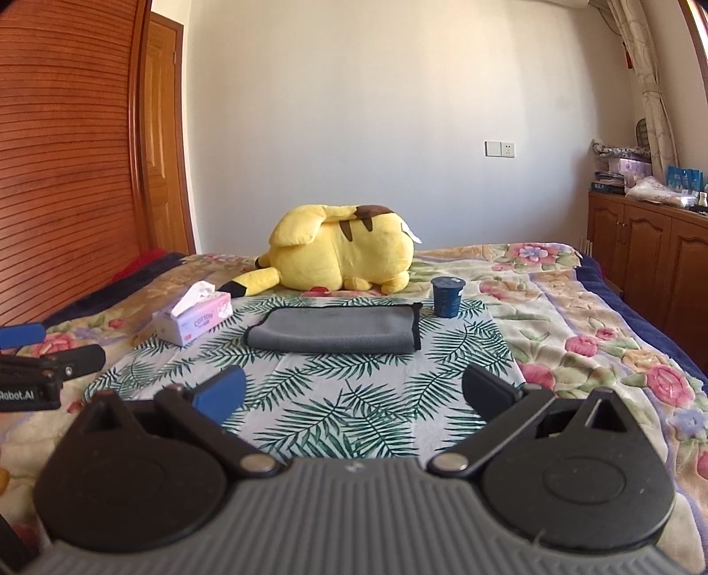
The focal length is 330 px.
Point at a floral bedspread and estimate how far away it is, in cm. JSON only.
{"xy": [569, 344], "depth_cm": 50.5}
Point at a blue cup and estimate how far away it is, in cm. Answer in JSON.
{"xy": [446, 288], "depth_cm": 58.8}
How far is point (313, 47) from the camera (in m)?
1.477
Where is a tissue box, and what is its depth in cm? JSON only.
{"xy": [180, 330], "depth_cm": 52.6}
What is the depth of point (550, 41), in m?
1.213
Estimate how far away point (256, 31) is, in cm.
146.6
